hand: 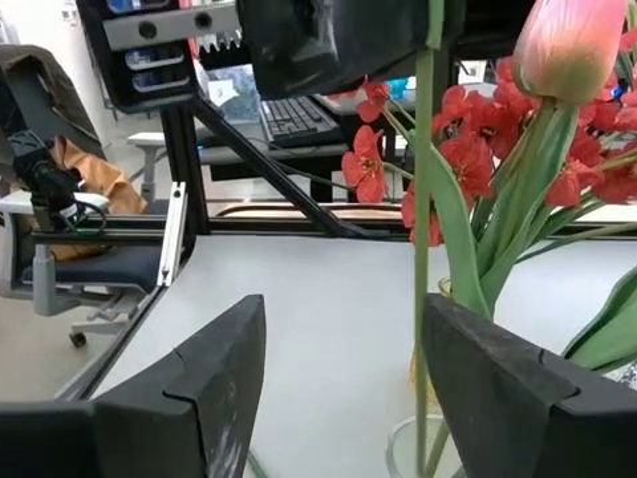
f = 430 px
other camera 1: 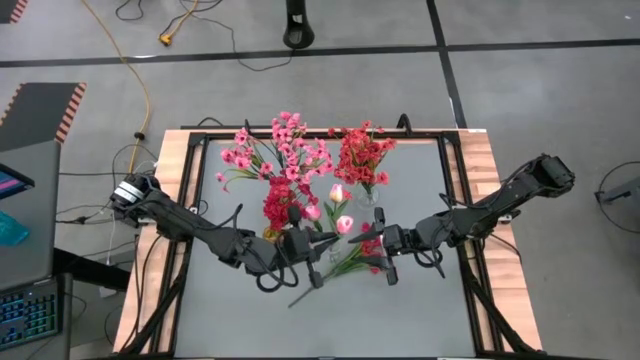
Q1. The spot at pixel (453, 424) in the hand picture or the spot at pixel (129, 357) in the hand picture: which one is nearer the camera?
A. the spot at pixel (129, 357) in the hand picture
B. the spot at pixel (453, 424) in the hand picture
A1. B.

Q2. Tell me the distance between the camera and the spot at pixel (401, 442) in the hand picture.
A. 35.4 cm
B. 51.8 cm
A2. A.

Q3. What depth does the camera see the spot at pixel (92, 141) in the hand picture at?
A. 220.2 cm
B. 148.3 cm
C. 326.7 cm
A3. B.

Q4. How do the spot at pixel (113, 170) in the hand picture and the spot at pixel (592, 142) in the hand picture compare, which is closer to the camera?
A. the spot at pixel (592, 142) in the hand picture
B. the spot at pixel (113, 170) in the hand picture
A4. A.

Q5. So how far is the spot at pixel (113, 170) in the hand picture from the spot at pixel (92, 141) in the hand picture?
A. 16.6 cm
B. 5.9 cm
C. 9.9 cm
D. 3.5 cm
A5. A.

